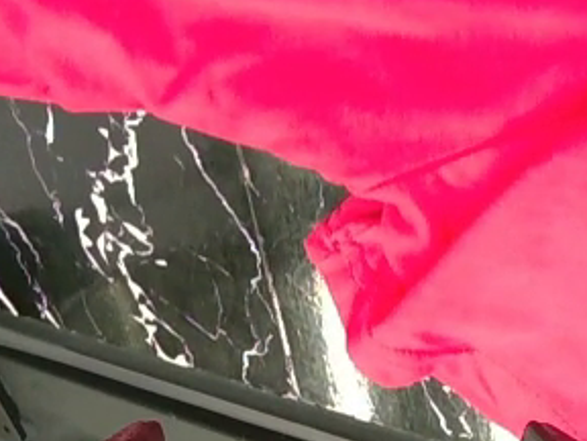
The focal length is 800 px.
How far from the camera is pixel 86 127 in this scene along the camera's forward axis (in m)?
0.34

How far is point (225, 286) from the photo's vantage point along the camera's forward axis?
1.127 feet

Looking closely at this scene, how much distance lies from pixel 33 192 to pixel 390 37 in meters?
0.22

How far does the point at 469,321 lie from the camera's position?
254mm

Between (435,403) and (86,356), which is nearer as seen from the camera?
(435,403)

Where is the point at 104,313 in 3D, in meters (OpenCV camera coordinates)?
(-0.095, 0.048, 0.410)

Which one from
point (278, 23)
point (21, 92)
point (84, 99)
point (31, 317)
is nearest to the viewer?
point (278, 23)

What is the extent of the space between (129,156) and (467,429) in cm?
17.5

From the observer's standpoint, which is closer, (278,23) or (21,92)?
(278,23)

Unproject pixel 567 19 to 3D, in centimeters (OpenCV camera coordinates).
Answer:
(6.6, -4.8, 19.5)

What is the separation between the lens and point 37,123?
0.35 meters

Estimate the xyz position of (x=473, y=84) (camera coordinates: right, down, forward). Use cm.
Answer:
(4.8, -3.6, 21.7)

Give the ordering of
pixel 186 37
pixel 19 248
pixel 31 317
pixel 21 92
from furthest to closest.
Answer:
1. pixel 31 317
2. pixel 19 248
3. pixel 21 92
4. pixel 186 37

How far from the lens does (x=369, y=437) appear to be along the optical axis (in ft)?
1.15

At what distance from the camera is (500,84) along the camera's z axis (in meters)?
0.21

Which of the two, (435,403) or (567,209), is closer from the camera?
(567,209)

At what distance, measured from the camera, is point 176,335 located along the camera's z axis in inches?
15.21

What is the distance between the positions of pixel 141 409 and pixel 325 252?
213 millimetres

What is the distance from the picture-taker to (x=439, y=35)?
0.715 feet

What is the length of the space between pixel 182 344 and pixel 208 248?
2.84 inches

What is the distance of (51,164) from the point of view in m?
0.36

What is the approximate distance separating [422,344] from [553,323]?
43mm

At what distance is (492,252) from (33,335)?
12.76 inches
